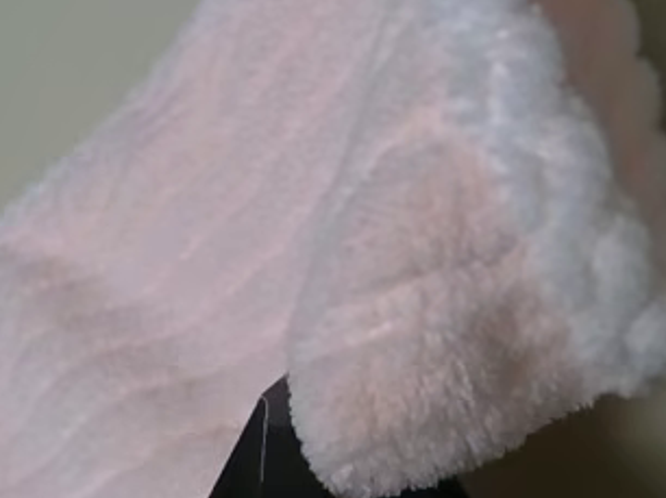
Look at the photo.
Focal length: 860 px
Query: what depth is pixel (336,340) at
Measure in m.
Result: Approximately 0.099 m
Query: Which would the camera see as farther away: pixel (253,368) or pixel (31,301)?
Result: Pixel (31,301)
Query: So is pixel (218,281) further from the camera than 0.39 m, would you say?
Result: No
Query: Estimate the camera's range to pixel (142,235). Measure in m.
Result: Approximately 0.184 m
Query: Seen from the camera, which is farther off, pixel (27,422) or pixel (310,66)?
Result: Pixel (27,422)
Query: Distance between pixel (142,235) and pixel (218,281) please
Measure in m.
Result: Approximately 0.028 m
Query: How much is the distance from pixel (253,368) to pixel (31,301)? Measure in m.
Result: Approximately 0.083 m
